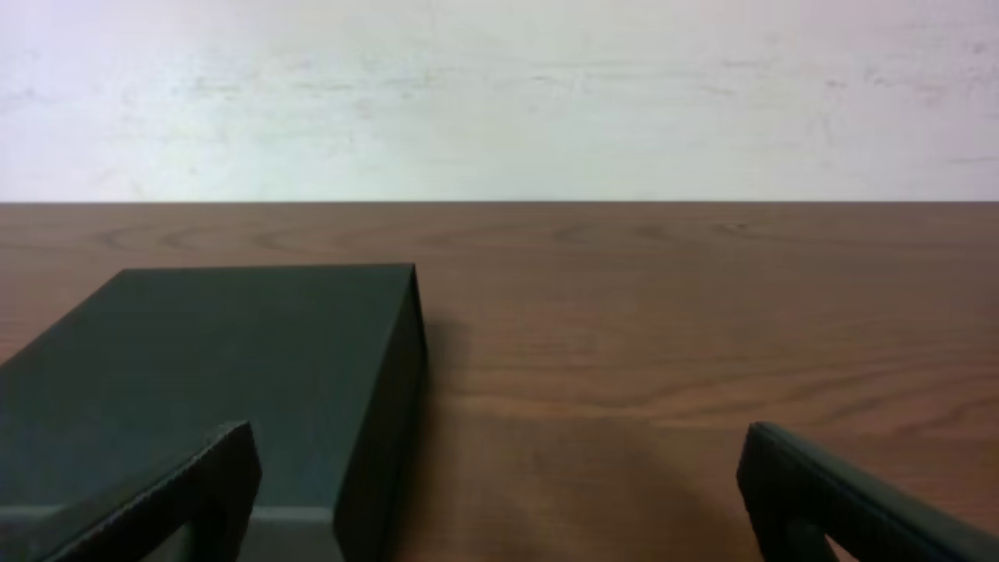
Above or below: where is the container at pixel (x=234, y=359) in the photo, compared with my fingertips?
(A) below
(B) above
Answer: (B) above
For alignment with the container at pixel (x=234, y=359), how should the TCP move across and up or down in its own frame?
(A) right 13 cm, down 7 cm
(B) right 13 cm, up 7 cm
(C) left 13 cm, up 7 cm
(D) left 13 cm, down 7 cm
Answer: (D) left 13 cm, down 7 cm
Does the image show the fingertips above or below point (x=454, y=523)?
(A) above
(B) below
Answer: (A) above
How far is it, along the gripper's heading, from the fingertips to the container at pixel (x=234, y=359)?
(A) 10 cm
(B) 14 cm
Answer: (B) 14 cm
